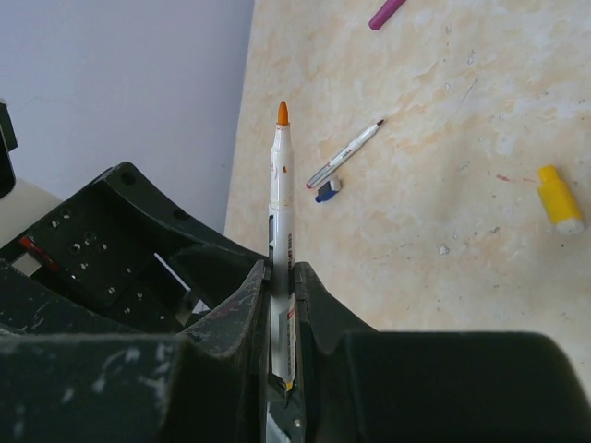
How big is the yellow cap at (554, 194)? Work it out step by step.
Real size ≈ 3.4 cm
Edge pixels: (541, 168), (567, 219)
Size in the image = √((567 - 541)² + (219 - 168)²) = 57 px
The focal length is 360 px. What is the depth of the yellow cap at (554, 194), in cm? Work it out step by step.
Distance = focal length · real size / size in the image = 360 · 3.4 / 57 = 21.5 cm
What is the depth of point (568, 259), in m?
0.204
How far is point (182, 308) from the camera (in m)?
0.214
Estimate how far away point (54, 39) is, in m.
0.600
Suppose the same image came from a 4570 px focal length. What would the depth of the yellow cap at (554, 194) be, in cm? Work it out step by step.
Distance = focal length · real size / size in the image = 4570 · 3.4 / 57 = 272.6 cm
